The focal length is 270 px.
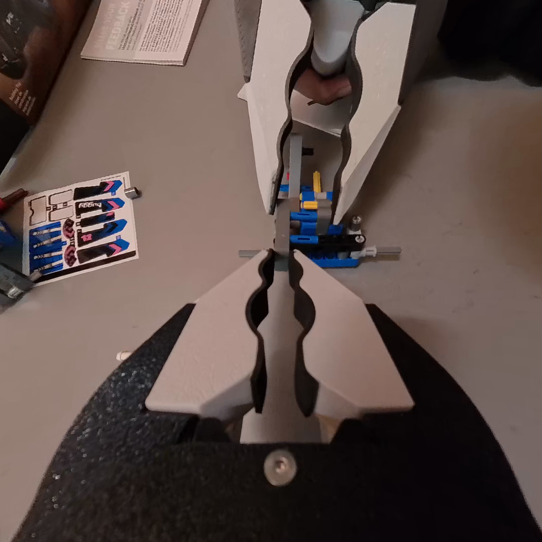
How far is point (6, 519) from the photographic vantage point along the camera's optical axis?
153 mm

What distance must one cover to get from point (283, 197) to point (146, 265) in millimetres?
112

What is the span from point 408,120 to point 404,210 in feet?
0.27

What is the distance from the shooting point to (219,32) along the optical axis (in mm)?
274

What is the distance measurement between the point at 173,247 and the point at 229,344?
140mm

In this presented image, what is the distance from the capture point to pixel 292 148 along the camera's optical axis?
180 mm

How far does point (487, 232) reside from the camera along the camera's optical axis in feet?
0.60

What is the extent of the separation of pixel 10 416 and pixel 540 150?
409mm

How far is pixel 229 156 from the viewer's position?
0.734 ft

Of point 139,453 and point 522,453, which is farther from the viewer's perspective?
point 522,453

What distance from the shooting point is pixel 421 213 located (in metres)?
0.19

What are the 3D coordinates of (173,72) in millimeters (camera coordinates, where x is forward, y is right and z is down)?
(261, -89, -182)

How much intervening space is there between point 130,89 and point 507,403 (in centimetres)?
37.3

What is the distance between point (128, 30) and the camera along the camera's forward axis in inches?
11.00

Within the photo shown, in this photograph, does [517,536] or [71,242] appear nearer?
[517,536]

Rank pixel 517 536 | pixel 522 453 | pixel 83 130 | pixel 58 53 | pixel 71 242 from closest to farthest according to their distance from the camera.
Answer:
pixel 517 536, pixel 522 453, pixel 71 242, pixel 83 130, pixel 58 53

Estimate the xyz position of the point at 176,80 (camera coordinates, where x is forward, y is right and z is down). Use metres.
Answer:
(0.257, -0.085, -0.173)

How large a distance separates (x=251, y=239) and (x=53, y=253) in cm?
14.7

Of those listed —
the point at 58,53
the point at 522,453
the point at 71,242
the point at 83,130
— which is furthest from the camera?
the point at 58,53

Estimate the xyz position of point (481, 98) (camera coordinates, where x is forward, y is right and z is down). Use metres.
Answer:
(0.219, 0.173, -0.141)

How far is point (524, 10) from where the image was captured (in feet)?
0.61

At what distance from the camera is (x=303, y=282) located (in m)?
0.11

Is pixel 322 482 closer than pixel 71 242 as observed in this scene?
Yes
